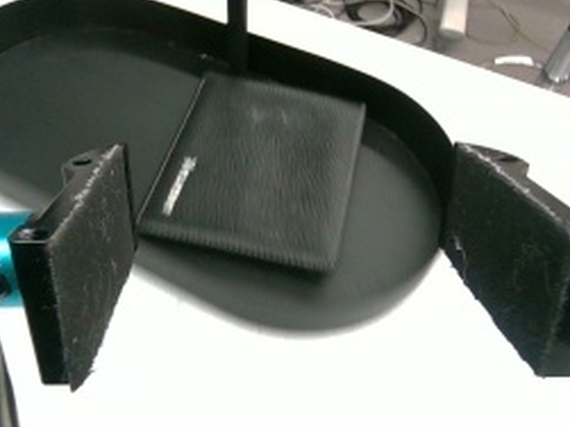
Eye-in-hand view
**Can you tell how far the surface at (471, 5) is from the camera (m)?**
~1.552 meters

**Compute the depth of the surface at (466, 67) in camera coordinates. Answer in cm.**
~34.4 centimeters

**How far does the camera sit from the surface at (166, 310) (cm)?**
~21.4 centimeters

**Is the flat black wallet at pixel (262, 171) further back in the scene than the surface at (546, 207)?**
Yes

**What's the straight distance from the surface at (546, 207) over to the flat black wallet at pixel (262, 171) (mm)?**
~169 millimeters

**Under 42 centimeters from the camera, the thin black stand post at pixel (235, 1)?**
Yes

